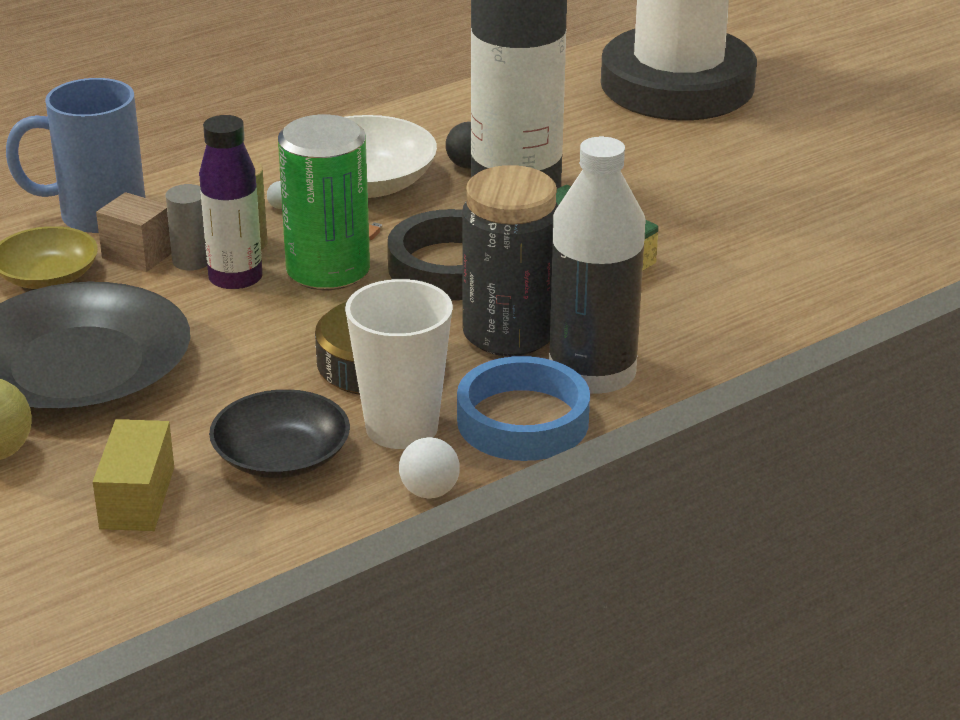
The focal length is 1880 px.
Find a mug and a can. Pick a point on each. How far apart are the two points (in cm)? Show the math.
Mug: at (85, 148), depth ≈ 148.2 cm
Can: at (324, 201), depth ≈ 140.3 cm
Gap in the image plane ≈ 20.1 cm
Depth gap = 148.2 − 140.3 = 7.9 cm
Straight-line distance = √(gap in the image plane² + depth gap²) = √(20.1² + 7.9²) = 21.6 cm
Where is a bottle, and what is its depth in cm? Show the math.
Location: (229, 205)
Edge pixels: (222, 115), (236, 288)
Apparent span = √((236 − 222)² + (288 − 115)²) = 174 px
Physical span ≈ 13.7 cm
Depth = focal length × physical span / apparent span = 1880 × 13.7 / 174 = 148.0 cm
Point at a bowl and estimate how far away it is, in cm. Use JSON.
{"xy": [46, 256], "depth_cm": 148.4}
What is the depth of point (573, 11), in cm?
421.1
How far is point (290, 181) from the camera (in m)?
1.40
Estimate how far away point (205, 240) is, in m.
1.44
